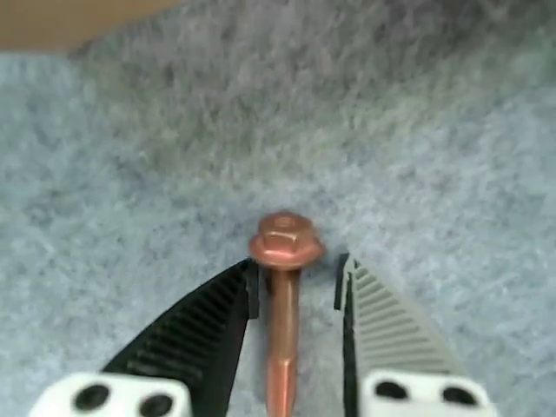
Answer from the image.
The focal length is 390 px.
Okay, the spot at (519, 334) versus the spot at (456, 61): which one's closer to the camera?
spot at (456, 61)
How far is the spot at (456, 61) located from the spot at (365, 93) (cm)? Roughly is fine.
2
Which of the spot at (393, 352) and the spot at (226, 230) is the camera farther from?
spot at (226, 230)
What's the z-distance of the spot at (202, 310) from the camera (cm)? Roughly is fine.
10
